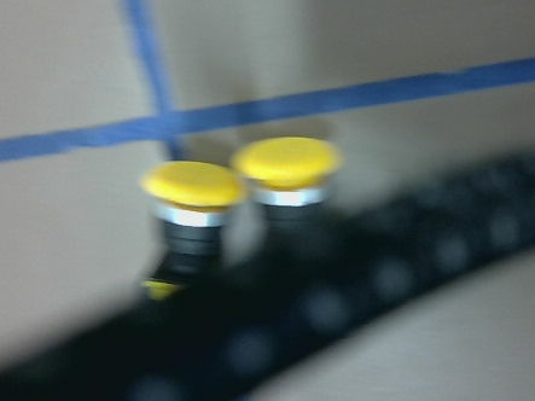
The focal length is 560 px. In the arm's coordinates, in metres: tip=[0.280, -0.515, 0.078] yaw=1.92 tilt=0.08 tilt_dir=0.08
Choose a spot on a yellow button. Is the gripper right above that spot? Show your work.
Yellow button: pixel (285, 163)
Spot straight below the gripper: (355, 225)
Gap right in the picture ≈ -0.029 m
Gap up in the picture ≈ 0.031 m
Picture right, in the arm's axes = (cos(yaw), sin(yaw)) = (cos(1.92), sin(1.92)) = (-0.342, 0.940)
Picture up, in the arm's axes = (-sin(yaw), cos(yaw)) = (-0.940, -0.342)
Move = gap right * picture right + gap up * picture up = -0.029 * (-0.342, 0.940) + 0.031 * (-0.940, -0.342) = (-0.019, -0.038) m
New position = tip + move = (0.280, -0.515) + (-0.019, -0.038) = (0.261, -0.553) m
Distance to move = sqrt((-0.019)^2 + (-0.038)^2) = 0.042 m
Lined up (within 0.02 m)? 0.042 >= 0.02, so no
